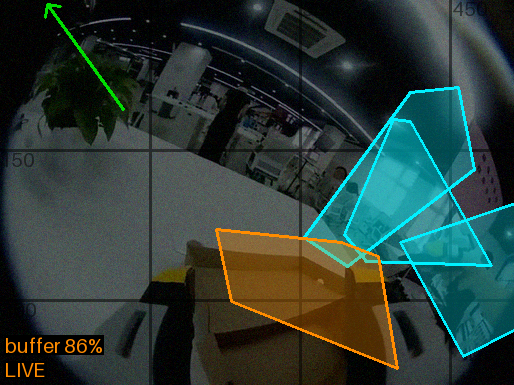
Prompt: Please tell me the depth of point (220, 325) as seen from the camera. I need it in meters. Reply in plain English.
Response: Relative to the camera, point (220, 325) sits at a depth of 0.15 m.

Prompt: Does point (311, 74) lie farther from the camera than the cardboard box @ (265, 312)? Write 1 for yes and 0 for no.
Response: 1

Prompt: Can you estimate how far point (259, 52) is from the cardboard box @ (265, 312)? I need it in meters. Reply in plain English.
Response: As the crow flies, the cardboard box @ (265, 312) to point (259, 52) is 4.27 m.

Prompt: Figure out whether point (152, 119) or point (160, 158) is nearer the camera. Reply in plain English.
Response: Out of point (160, 158) and point (152, 119), closest to the camera is point (160, 158).

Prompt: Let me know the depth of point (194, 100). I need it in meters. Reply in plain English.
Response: Seen from the camera, point (194, 100) lies at a depth of 4.39 m.

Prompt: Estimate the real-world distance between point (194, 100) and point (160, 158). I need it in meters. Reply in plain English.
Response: Going straight from point (194, 100) to point (160, 158) covers 5.12 m.

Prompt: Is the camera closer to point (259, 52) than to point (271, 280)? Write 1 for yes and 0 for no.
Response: 0

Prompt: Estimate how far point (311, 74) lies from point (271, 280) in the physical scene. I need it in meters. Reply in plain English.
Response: The real-world distance between point (271, 280) and point (311, 74) is approximately 4.10 m.

